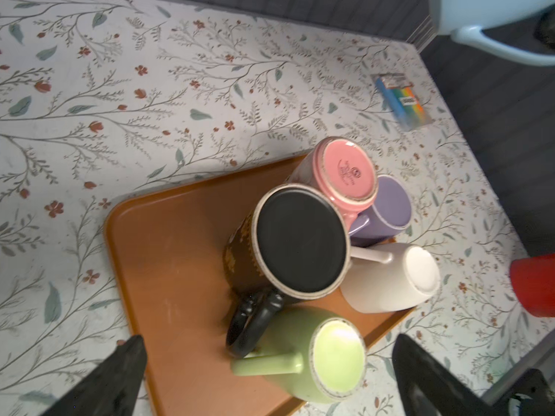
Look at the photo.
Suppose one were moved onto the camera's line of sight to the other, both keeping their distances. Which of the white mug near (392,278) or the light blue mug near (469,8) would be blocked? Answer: the white mug
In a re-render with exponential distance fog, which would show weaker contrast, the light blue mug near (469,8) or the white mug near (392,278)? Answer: the white mug
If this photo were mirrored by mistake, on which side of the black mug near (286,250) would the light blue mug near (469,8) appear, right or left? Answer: left
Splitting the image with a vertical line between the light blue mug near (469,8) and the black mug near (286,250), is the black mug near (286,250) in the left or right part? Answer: left
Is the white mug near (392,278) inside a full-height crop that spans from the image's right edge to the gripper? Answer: yes
